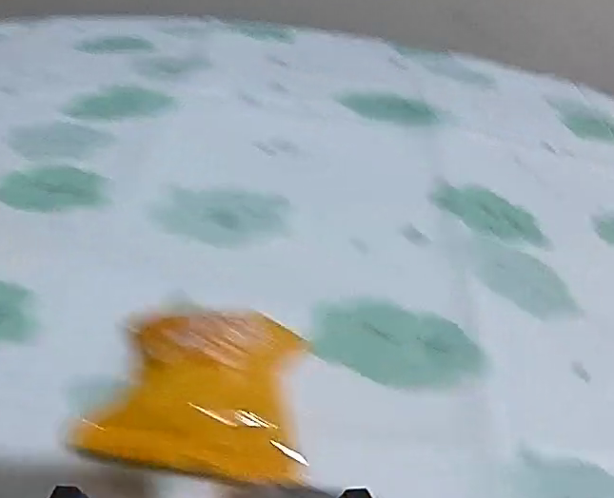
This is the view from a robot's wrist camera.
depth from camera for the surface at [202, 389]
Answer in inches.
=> 6.7 in
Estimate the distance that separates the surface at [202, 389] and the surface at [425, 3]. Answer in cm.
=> 108.0 cm
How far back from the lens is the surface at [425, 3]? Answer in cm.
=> 107.1 cm
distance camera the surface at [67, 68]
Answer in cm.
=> 40.8 cm
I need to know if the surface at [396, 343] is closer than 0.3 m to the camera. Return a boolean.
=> true
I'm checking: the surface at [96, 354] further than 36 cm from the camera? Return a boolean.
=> false
